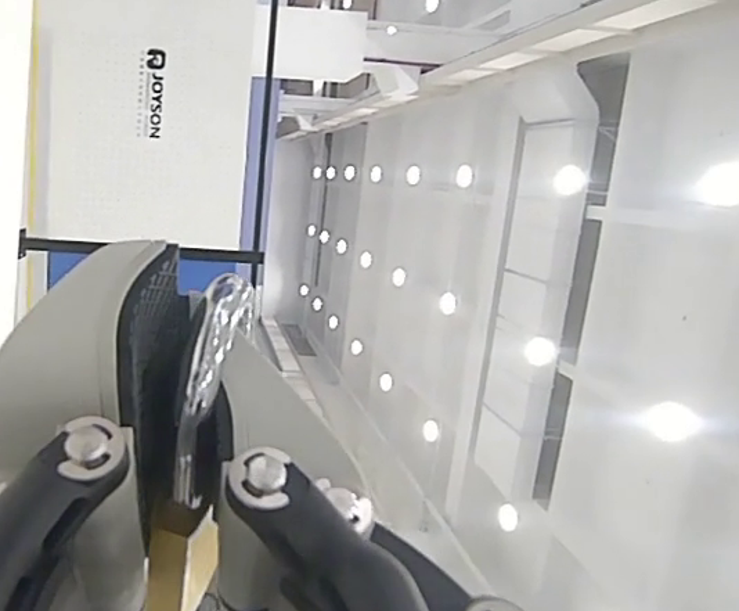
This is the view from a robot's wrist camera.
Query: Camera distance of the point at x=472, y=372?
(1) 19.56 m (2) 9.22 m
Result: 2
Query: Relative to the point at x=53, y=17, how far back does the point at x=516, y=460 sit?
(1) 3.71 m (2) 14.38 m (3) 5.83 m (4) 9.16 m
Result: 3
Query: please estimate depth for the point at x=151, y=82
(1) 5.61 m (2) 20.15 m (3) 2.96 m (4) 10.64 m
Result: 3
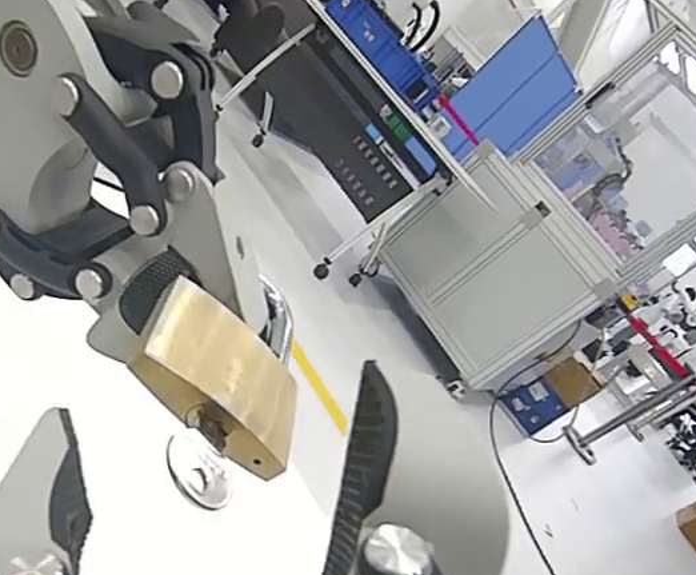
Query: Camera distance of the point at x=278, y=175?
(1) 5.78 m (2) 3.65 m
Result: 2
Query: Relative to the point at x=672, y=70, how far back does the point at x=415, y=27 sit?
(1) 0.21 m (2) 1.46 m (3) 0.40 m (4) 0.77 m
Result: 4
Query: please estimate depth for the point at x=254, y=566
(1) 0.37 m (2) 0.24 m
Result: 1
